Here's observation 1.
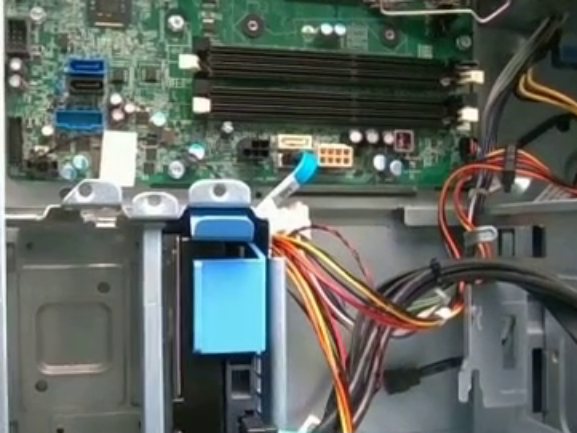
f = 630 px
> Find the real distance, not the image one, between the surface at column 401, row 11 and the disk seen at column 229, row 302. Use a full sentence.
Going straight from the surface at column 401, row 11 to the disk seen at column 229, row 302 covers 22.5 cm.
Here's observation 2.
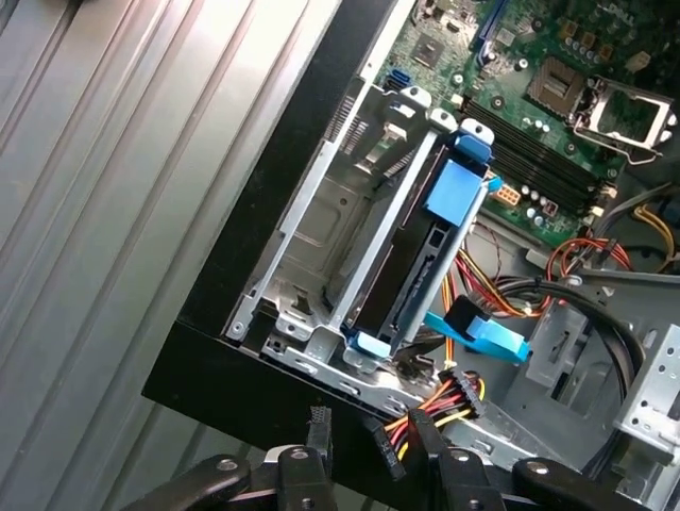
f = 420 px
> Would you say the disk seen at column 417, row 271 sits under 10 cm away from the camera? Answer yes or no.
no
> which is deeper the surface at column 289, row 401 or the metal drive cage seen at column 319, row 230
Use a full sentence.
Of the surface at column 289, row 401 and the metal drive cage seen at column 319, row 230, the one with the larger depth is the metal drive cage seen at column 319, row 230.
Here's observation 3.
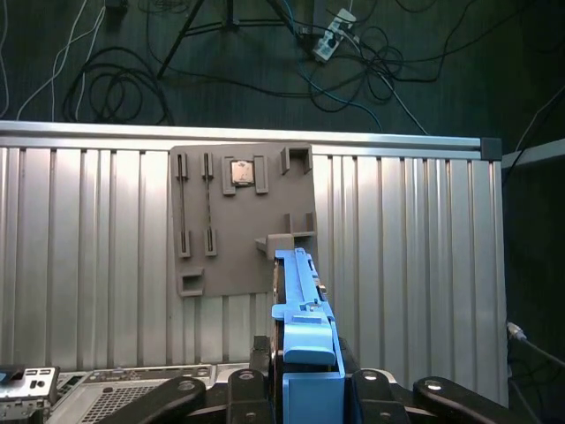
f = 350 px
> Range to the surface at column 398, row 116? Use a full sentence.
The distance from the camera to the surface at column 398, row 116 is 149.0 cm.
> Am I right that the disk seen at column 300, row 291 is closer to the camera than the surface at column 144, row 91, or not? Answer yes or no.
yes
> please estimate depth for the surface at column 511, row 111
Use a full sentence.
The photo places the surface at column 511, row 111 at a depth of 157.5 cm.
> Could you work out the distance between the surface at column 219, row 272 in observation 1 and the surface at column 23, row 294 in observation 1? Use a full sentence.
In the real scene, the surface at column 219, row 272 in observation 1 and the surface at column 23, row 294 in observation 1 are separated by 17.3 cm, point to point.
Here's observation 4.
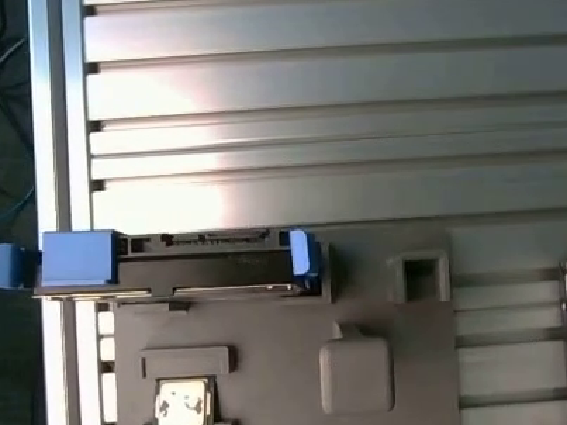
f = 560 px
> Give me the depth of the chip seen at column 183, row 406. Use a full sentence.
Relative to the camera, the chip seen at column 183, row 406 sits at a depth of 34.5 cm.
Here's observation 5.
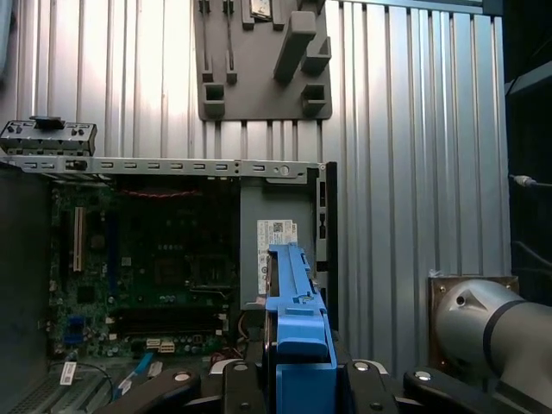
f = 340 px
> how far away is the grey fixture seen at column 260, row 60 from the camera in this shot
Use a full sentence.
In this image, the depth of the grey fixture seen at column 260, row 60 is roughly 52.6 cm.
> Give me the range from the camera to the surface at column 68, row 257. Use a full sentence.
From the look of it, the surface at column 68, row 257 is 45.8 cm from the camera.
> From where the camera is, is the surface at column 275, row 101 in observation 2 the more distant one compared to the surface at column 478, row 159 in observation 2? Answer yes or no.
yes
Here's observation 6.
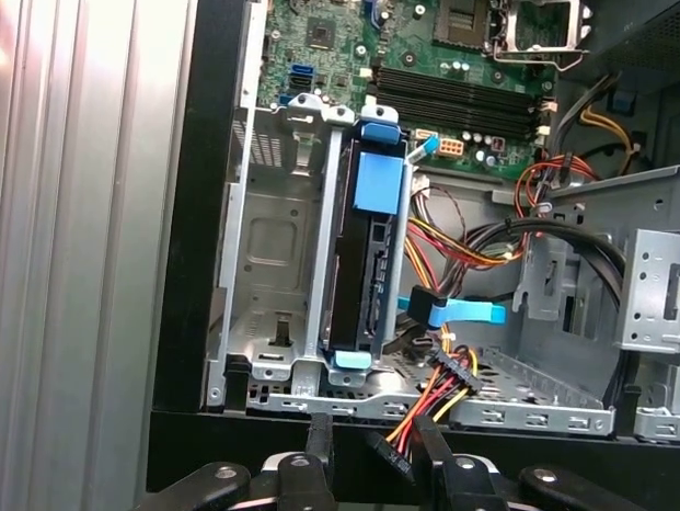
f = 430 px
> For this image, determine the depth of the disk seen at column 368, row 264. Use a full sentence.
The disk seen at column 368, row 264 has a depth from the camera of 20.6 cm.
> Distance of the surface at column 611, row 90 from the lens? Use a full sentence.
The distance between the lens and the surface at column 611, row 90 is 37.6 cm.
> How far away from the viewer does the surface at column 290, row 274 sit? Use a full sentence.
Looking through the camera, the surface at column 290, row 274 is about 35.4 cm away.
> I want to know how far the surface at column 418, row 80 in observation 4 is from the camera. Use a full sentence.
The depth of the surface at column 418, row 80 in observation 4 is 37.6 cm.
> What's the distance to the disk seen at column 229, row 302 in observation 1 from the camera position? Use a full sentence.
The camera's distance to the disk seen at column 229, row 302 in observation 1 comes out to 17.5 cm.
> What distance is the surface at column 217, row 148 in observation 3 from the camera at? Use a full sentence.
Seen from the camera, the surface at column 217, row 148 in observation 3 lies at a depth of 50.6 cm.
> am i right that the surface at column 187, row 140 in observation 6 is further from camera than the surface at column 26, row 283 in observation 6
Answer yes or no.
no
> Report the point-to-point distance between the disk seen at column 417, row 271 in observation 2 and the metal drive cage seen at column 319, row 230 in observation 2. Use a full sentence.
The vector from the disk seen at column 417, row 271 in observation 2 to the metal drive cage seen at column 319, row 230 in observation 2 has a length of 15.8 cm.
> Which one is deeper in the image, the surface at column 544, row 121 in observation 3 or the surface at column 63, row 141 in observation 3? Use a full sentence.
Depth comparison of the surface at column 63, row 141 in observation 3 and the surface at column 544, row 121 in observation 3: the farther is the surface at column 544, row 121 in observation 3.
